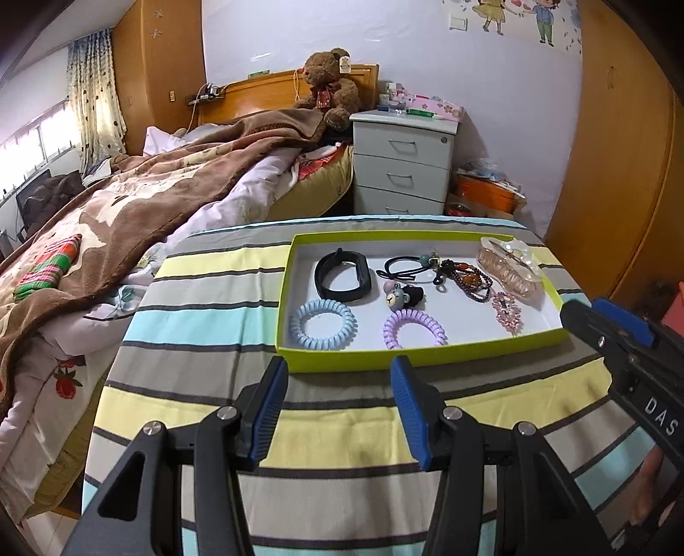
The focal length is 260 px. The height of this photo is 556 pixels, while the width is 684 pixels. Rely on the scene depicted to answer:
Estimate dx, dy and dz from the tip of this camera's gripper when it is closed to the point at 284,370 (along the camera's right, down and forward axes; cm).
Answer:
(-2.3, -0.1, -1.9)

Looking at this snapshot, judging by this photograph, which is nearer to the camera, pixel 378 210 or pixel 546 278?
pixel 546 278

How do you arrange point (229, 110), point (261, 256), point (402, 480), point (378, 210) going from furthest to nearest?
point (229, 110) → point (378, 210) → point (261, 256) → point (402, 480)

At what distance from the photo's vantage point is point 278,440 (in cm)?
15.8

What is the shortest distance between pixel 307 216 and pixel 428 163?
48.7 cm

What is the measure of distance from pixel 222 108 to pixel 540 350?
213.6cm

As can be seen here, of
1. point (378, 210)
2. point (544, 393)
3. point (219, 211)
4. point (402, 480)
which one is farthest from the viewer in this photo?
point (378, 210)

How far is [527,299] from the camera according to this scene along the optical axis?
0.774ft

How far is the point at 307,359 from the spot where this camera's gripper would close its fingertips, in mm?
54

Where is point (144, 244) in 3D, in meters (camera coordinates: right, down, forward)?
(-0.396, -0.103, 0.425)

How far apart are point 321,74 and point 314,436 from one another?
1249 millimetres

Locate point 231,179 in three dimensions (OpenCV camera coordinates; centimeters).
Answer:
(-29.2, -31.6, 63.3)

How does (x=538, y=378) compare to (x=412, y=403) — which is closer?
(x=412, y=403)

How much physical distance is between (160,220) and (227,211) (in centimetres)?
17.0

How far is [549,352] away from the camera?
194 mm

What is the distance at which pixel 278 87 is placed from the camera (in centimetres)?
120.4

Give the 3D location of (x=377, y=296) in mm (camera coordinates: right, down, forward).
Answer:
(37, 2, 251)

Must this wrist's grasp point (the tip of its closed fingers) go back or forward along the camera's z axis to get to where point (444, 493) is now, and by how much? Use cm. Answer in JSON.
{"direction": "back", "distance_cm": 8.3}

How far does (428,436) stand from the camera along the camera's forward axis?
70 millimetres

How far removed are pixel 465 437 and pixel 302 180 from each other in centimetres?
86.9

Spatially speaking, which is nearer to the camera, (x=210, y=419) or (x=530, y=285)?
(x=210, y=419)

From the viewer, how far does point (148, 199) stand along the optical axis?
1.951ft

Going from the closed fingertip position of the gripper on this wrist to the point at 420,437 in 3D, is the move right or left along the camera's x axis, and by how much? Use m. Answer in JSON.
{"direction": "right", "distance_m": 0.026}

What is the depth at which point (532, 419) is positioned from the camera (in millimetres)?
152

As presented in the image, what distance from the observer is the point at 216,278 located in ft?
0.92

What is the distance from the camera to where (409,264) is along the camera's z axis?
0.938ft

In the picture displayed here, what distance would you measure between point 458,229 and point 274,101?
5.086ft
